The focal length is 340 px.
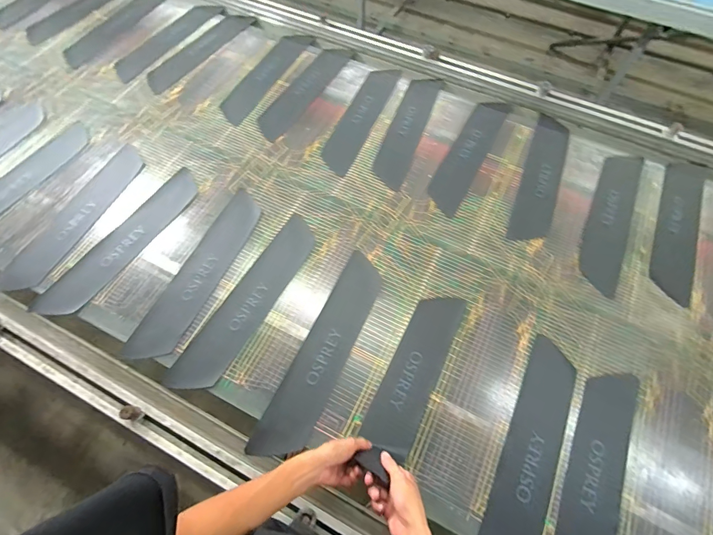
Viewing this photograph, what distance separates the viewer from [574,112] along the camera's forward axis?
1071 mm

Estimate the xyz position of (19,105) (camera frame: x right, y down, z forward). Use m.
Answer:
(-1.015, -0.491, 1.087)

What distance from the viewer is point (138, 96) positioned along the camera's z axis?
3.674 ft

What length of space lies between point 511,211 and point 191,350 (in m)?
0.851

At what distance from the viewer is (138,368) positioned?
756 millimetres

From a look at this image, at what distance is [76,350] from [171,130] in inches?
25.69

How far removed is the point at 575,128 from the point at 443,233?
60.8 cm

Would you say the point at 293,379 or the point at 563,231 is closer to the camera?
the point at 293,379

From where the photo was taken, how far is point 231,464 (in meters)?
0.650

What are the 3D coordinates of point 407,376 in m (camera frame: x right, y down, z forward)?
(0.110, 0.233, 0.734)

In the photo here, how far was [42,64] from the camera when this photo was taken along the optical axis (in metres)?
1.184

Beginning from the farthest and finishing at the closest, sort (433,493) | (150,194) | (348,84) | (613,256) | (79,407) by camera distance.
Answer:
(79,407)
(348,84)
(150,194)
(613,256)
(433,493)

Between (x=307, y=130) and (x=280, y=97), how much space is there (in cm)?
17.1

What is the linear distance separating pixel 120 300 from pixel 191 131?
0.538 m

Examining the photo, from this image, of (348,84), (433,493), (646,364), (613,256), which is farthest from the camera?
(348,84)

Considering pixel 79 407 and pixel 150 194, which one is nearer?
pixel 150 194

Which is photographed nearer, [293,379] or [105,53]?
[293,379]

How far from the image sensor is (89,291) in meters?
0.817

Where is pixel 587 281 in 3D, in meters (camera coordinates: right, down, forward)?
(0.564, 0.034, 0.816)

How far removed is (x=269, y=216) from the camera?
91.4 cm

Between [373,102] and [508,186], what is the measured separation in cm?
50.0

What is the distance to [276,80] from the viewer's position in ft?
3.765

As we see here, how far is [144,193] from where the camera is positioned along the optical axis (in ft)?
3.110
